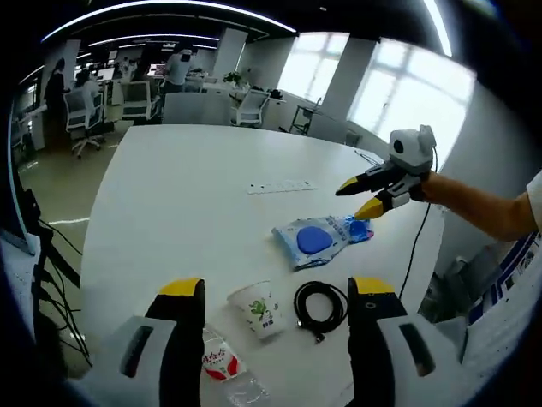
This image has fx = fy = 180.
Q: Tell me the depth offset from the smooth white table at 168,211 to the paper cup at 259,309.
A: roughly -0.153 metres
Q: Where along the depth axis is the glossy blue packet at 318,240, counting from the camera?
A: roughly 0.437 metres
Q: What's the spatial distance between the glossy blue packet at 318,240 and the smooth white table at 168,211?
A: roughly 0.375 metres
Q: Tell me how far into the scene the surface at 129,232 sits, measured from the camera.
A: roughly 0.292 metres
